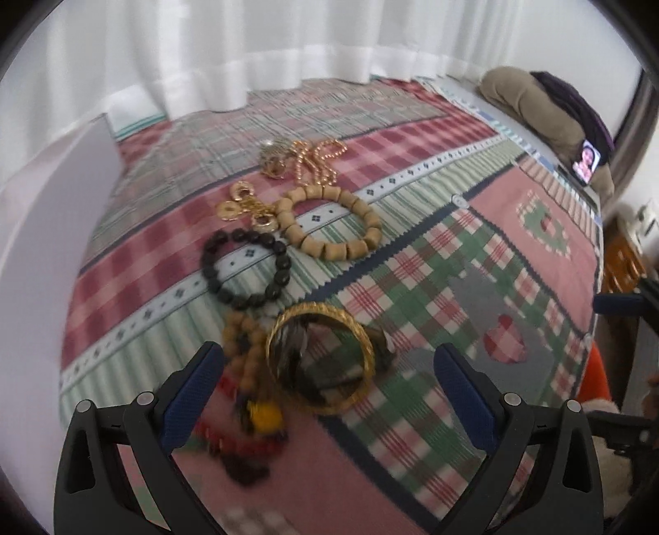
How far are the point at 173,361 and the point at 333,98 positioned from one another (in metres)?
0.461

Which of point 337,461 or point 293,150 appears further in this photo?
point 293,150

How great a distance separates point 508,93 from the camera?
511 mm

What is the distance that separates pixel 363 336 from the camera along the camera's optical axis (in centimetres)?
13.1

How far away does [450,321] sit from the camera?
18.1 centimetres

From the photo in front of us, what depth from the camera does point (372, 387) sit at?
153 mm

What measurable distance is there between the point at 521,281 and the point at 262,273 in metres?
0.249

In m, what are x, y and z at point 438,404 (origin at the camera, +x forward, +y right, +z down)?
(0.147, 0.077, 0.091)

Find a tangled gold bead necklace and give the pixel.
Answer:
(312, 161)

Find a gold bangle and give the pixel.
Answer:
(321, 360)

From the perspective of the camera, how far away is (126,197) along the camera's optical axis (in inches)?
9.09

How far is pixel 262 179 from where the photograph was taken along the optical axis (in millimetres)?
250

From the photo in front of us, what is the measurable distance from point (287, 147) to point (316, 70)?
1.093 ft

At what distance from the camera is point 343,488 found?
0.115 m

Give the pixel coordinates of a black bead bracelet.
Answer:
(245, 270)

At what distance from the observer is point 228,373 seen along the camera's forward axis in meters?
0.146

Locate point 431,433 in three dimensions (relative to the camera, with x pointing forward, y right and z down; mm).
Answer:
(136, 70, 108)

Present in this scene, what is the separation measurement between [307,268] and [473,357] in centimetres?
14.8

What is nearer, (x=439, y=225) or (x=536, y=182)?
(x=439, y=225)

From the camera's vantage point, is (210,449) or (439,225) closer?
(210,449)

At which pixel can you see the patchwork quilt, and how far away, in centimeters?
[412, 255], 21.1 centimeters

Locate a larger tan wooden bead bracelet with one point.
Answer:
(329, 222)
